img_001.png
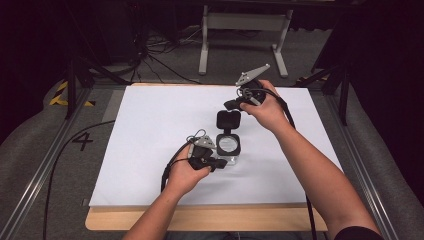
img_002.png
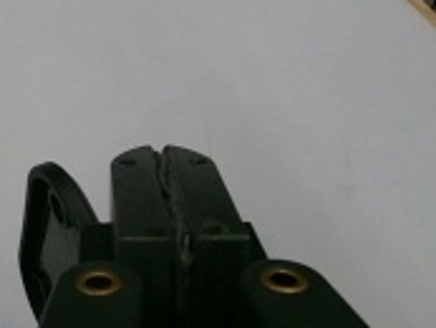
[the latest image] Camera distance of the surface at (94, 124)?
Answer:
I'd say 29.9 centimeters.
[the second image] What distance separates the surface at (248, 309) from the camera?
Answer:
Estimated at 7.0 centimeters.
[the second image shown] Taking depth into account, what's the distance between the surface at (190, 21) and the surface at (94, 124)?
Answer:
9.7 centimeters or so.
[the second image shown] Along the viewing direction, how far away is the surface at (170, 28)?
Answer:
34.0 centimeters from the camera.
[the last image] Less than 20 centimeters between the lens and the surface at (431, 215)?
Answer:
no
